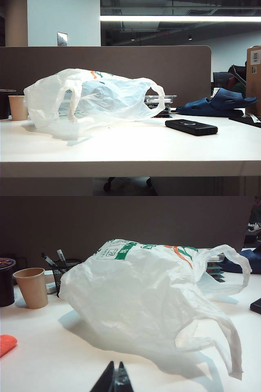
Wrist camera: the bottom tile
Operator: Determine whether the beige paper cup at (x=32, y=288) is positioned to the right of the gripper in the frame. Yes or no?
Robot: No.
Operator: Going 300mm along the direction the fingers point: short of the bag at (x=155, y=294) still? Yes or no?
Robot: No.
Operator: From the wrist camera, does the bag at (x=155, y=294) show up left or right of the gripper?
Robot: Right.
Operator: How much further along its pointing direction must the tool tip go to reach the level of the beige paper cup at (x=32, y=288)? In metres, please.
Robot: Approx. 0.350m.
